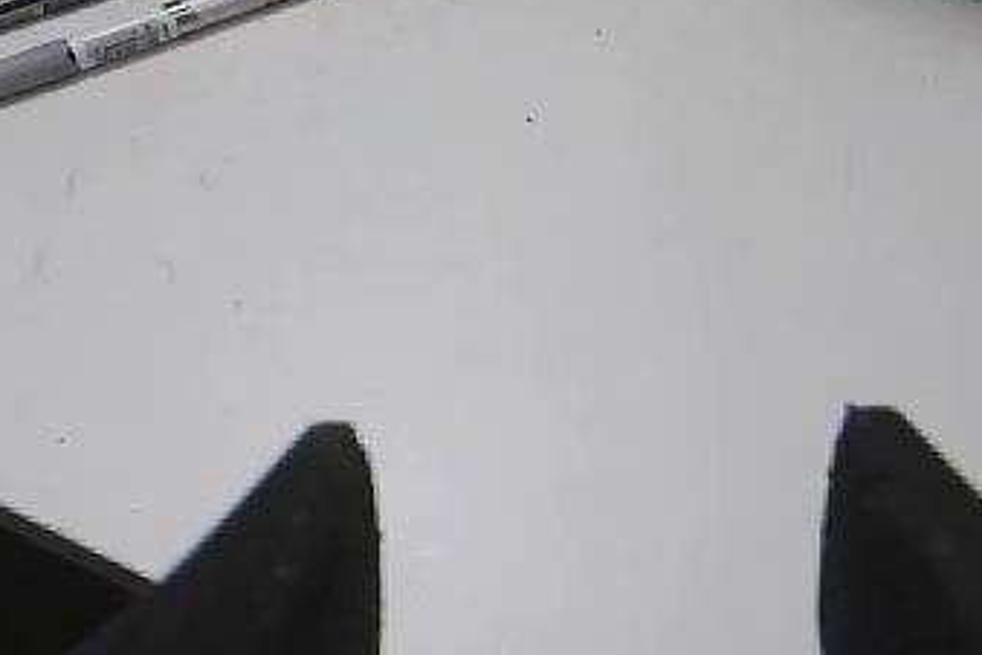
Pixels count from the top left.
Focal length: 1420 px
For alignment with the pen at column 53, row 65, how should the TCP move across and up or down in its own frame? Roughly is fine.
17 centimetres left, 6 centimetres down
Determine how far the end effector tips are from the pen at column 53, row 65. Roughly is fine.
37 centimetres
